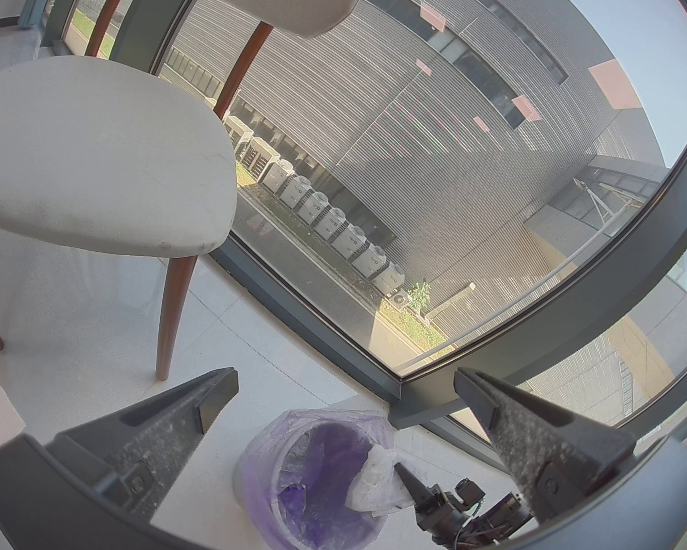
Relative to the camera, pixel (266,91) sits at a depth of 0.500 m.
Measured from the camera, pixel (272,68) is 0.469 m away.
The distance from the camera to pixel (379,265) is 0.645 m.
